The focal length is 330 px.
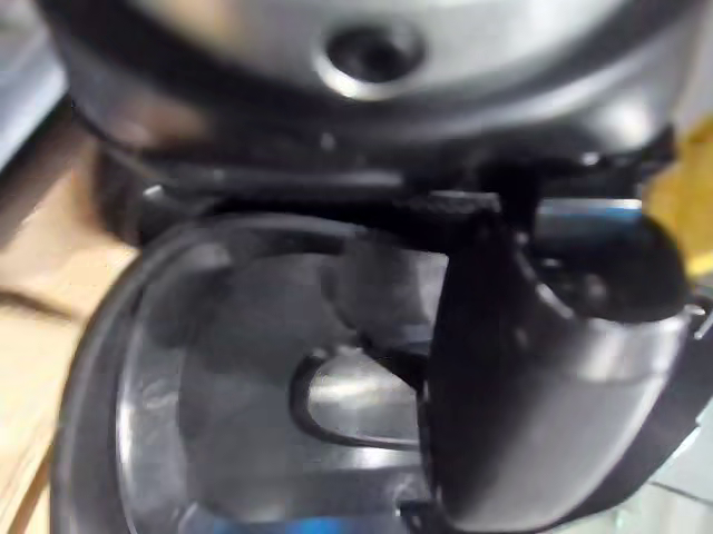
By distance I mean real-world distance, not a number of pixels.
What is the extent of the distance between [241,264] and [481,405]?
0.10m

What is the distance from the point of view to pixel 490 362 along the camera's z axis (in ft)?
0.21

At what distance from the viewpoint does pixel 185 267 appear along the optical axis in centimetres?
12.6

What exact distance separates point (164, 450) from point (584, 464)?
174mm

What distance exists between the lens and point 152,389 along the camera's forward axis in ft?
0.49

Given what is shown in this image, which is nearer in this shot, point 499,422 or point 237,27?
point 237,27

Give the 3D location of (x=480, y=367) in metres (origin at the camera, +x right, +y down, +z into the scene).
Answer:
(0.022, 0.017, 0.067)

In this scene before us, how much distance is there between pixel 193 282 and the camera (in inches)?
5.21

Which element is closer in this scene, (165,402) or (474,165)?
(474,165)

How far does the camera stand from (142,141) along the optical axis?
0.164 ft

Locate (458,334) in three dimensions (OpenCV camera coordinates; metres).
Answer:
(0.020, 0.011, 0.074)

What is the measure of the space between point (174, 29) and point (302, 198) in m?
0.03

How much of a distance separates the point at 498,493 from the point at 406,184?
7.0cm

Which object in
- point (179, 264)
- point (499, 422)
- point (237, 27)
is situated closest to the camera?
point (237, 27)

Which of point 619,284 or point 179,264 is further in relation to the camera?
point 179,264

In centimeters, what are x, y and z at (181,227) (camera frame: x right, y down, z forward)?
(-6.4, -1.9, 11.2)

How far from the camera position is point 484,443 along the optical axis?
0.07 m

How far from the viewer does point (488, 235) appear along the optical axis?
6.1 cm

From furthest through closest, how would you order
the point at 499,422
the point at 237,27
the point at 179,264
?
the point at 179,264 → the point at 499,422 → the point at 237,27

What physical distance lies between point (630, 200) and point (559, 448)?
0.04 metres

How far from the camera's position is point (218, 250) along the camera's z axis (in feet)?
0.40

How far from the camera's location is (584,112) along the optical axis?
1.64 inches

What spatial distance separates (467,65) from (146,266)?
13.4cm
